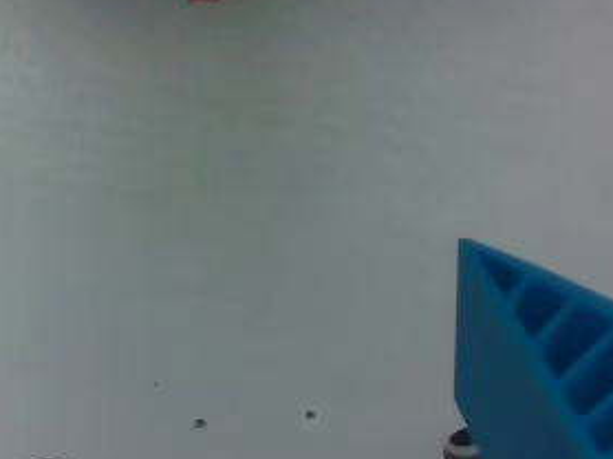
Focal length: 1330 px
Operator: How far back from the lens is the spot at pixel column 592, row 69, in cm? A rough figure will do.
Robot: 40 centimetres
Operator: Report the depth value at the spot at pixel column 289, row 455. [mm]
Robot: 445 millimetres
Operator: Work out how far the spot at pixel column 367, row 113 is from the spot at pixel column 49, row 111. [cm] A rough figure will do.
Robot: 9 centimetres
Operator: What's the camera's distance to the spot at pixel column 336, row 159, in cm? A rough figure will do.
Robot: 40 centimetres
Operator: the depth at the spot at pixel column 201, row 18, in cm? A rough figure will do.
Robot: 38 centimetres
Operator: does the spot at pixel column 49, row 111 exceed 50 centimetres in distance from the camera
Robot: no
